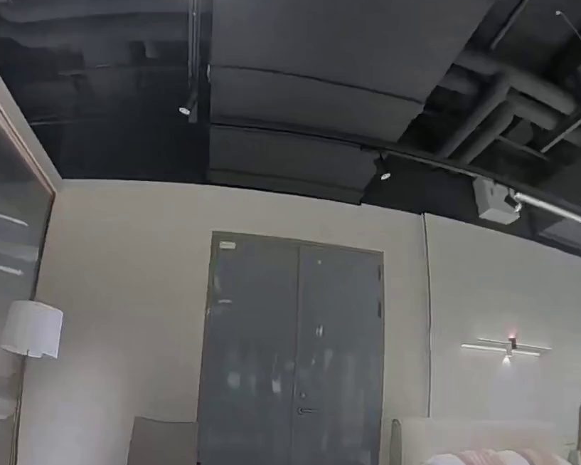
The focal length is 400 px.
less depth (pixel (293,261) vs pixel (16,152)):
Pixel (16,152).
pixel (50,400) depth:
241 centimeters.
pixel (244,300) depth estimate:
307 centimeters.
